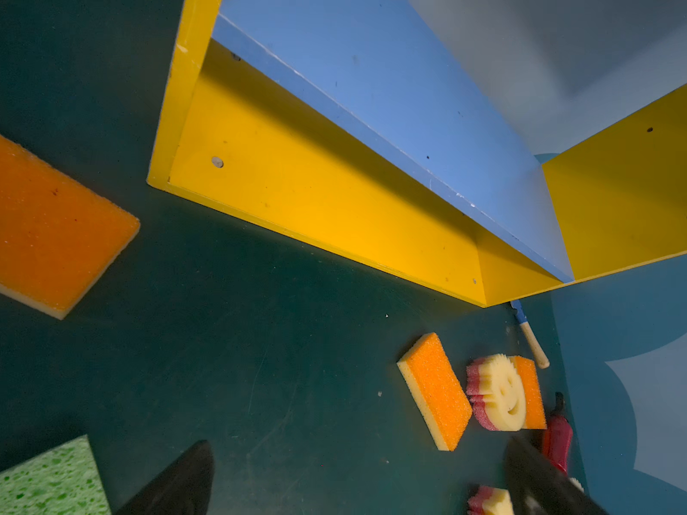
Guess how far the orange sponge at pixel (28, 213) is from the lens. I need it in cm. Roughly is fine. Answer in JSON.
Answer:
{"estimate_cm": 17}
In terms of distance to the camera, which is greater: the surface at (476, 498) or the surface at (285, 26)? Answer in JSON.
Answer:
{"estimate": "surface at (476, 498)"}
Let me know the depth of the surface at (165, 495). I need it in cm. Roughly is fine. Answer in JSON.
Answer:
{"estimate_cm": 7}
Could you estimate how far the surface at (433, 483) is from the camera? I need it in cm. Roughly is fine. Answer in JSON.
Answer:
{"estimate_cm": 31}
